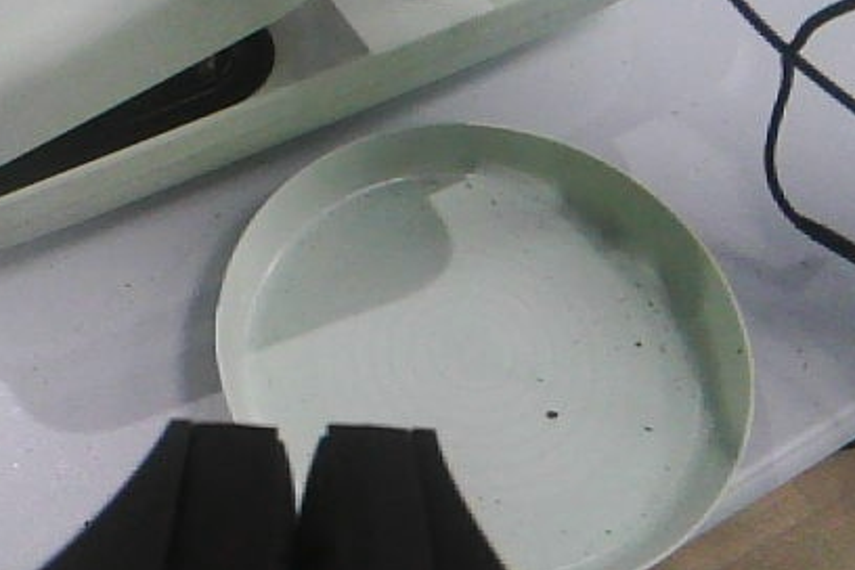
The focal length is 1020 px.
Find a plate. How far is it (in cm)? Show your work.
Pixel: (480, 286)
Edge pixels: (255, 219), (734, 465)
Span in the image = √((734 − 255)² + (465 − 219)²) = 538 px
True span ≈ 18.4 cm
Depth = focal length × true span / span in the image = 1020 × 18.4 / 538 = 34.9 cm
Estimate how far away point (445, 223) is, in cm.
39.8
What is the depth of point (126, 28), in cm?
30.7
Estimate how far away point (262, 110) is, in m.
0.362
